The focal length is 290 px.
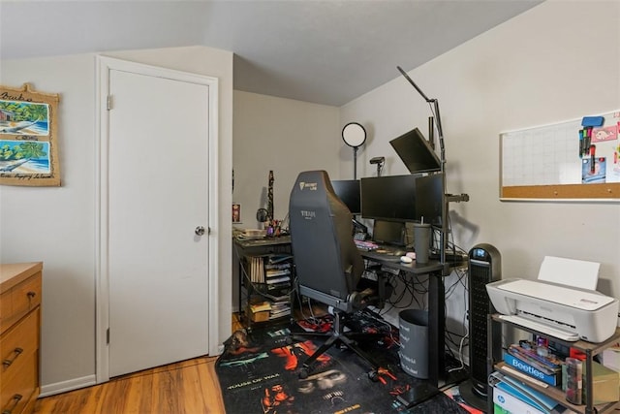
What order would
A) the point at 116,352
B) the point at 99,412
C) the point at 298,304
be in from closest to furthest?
1. the point at 99,412
2. the point at 116,352
3. the point at 298,304

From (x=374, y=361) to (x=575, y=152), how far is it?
1.67 meters

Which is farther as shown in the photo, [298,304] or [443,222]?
[298,304]

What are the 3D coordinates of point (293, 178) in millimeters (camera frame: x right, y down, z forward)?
(-196, -325, 3375)

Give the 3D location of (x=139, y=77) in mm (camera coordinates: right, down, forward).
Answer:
(-1149, -877, 1970)

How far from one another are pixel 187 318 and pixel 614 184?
2.64 m

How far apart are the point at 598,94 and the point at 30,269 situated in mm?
2988

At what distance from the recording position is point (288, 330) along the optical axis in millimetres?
2596

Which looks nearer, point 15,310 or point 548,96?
point 15,310

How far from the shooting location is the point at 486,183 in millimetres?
1968

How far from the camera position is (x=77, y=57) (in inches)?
70.5

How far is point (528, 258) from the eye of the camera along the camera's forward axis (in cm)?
173

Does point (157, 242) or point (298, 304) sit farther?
point (298, 304)

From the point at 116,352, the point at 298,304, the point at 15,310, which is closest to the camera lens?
the point at 15,310

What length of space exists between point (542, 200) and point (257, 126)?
8.46ft

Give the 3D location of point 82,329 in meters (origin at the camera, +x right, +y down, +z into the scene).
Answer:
(-1.43, 0.77, 1.83)

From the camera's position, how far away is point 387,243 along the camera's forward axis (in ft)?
8.15

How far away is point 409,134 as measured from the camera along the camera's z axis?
2.09 metres

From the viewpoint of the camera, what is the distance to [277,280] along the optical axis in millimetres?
2721

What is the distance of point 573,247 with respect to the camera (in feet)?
5.01

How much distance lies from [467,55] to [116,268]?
2.81 m

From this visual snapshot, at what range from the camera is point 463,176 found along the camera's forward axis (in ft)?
6.99

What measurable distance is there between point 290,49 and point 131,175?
4.79ft
